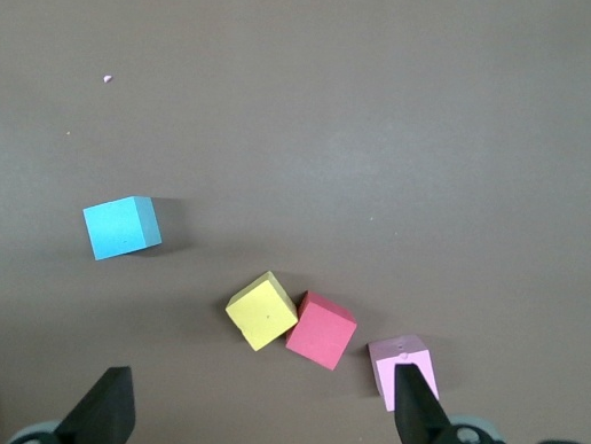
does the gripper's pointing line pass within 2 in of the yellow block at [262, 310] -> no
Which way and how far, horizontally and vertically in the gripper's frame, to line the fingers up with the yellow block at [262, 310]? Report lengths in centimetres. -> 2.1 left, then 8.9 down
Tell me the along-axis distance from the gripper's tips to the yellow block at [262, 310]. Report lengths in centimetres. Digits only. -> 31.5
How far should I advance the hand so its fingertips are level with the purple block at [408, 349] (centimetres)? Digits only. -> 32.3
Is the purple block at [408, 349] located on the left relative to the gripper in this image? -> no
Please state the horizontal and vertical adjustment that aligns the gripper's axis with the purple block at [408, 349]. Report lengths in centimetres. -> 14.3 right, then 13.8 down
